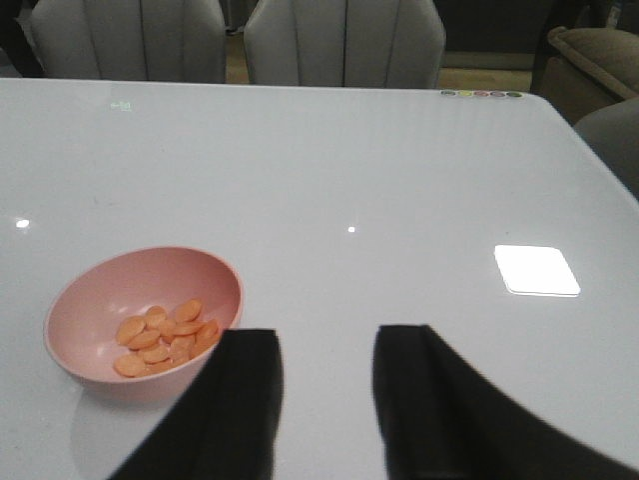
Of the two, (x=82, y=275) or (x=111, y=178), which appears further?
(x=111, y=178)

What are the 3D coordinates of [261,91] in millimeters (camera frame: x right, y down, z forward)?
(-94, -231, 833)

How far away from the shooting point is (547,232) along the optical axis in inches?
20.19

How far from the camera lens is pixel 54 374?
0.36 m

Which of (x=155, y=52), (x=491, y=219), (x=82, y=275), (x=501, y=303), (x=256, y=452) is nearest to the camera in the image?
(x=256, y=452)

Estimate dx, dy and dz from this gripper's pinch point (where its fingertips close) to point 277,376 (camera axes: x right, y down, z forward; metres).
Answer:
(-0.011, -0.003, -0.019)

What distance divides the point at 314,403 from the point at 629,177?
535 millimetres

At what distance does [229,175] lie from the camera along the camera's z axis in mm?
604

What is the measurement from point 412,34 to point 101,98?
678 mm

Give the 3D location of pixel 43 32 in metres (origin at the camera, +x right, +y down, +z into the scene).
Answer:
(-0.638, -0.456, 1.158)

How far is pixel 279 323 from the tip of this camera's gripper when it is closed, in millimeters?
292

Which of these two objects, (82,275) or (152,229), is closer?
(82,275)

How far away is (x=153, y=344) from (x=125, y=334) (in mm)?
24

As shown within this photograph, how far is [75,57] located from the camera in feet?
4.00

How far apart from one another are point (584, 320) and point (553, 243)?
10.6 centimetres

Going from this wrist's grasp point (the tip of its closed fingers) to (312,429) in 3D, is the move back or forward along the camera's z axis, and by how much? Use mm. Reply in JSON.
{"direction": "forward", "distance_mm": 212}

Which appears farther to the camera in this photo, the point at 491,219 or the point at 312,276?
the point at 491,219

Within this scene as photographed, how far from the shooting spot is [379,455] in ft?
1.03

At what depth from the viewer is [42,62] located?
47.33 inches

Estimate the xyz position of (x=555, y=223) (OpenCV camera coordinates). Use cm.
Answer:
(25.4, -0.5, 52.6)

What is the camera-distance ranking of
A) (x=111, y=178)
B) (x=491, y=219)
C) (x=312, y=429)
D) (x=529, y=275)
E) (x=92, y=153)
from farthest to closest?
(x=92, y=153), (x=111, y=178), (x=491, y=219), (x=529, y=275), (x=312, y=429)

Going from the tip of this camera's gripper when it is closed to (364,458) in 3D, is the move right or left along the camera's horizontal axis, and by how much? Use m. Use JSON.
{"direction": "right", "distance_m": 0.028}

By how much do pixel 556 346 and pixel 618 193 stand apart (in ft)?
0.92

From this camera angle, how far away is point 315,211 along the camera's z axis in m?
0.54

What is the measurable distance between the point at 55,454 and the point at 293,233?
27.6 cm

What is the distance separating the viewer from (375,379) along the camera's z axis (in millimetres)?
103

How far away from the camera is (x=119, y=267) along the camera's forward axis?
0.38m
